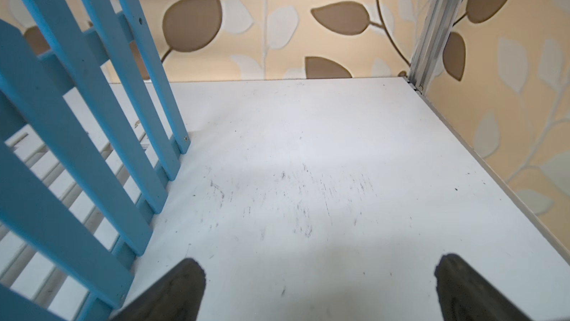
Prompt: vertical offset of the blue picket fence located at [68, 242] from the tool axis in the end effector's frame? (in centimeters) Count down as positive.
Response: 2.0

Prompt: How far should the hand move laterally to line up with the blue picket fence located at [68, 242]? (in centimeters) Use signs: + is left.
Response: 13.7

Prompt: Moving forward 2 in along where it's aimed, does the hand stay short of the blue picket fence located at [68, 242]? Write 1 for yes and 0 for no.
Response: 0

